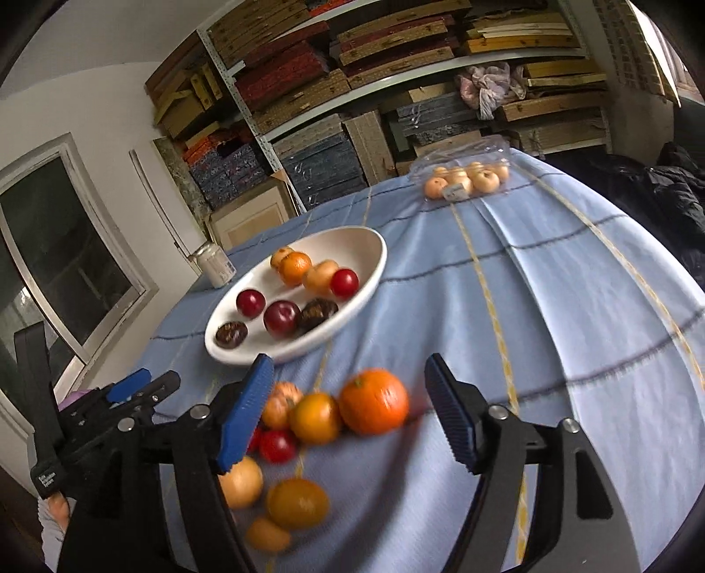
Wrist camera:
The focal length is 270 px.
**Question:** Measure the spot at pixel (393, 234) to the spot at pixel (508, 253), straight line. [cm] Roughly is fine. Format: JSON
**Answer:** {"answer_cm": 18}

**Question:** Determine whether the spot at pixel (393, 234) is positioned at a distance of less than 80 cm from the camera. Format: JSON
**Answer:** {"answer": true}

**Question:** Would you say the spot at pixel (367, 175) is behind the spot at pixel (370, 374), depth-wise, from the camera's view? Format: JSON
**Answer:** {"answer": true}

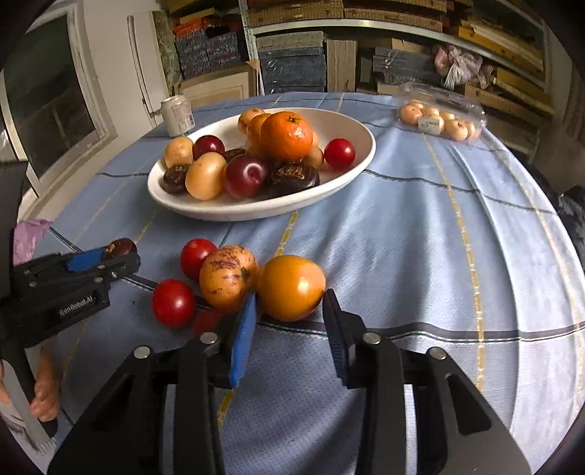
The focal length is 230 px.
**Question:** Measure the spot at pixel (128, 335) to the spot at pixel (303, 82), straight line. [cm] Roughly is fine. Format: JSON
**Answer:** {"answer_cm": 139}

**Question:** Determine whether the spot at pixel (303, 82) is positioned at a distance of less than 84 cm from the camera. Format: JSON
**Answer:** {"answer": false}

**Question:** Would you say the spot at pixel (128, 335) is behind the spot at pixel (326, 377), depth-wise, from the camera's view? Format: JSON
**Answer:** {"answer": true}

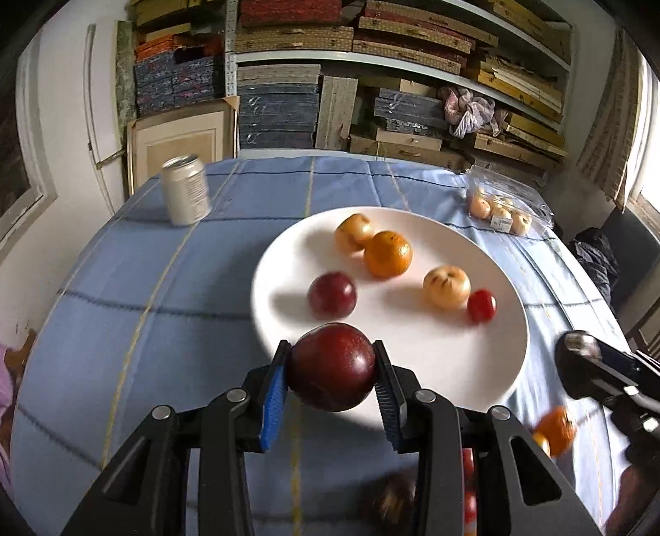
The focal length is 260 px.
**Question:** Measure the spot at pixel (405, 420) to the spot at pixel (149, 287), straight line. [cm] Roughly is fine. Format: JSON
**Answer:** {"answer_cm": 27}

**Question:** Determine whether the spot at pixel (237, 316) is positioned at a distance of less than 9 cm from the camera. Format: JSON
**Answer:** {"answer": false}

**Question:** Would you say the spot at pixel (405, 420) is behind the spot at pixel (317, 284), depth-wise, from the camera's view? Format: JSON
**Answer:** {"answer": false}

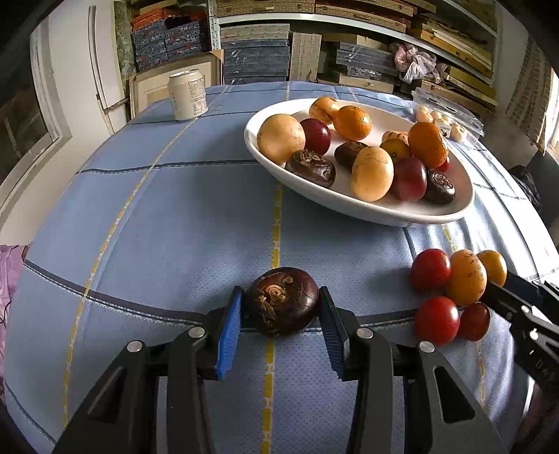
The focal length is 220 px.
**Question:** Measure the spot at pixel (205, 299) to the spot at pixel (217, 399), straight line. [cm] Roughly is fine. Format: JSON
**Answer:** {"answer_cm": 6}

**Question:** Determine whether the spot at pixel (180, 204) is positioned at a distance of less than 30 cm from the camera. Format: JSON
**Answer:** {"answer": true}

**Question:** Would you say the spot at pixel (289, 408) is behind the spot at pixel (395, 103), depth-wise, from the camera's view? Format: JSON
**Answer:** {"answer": false}

